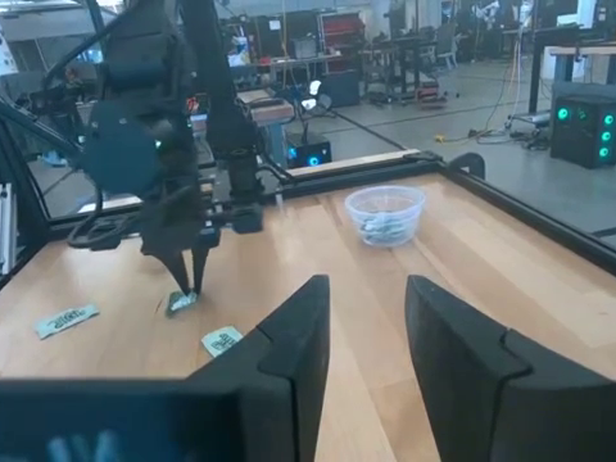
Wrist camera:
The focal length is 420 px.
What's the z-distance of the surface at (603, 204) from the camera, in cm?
It's 265.9 centimeters away.
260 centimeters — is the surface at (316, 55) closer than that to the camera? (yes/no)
no
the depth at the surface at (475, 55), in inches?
Around 187.5 inches.
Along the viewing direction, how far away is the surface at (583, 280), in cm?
The surface at (583, 280) sits about 41.6 centimeters away.
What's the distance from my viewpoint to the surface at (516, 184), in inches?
125.2 inches from the camera.
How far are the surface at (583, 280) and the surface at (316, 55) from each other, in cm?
Somewhere around 456.5 centimeters.
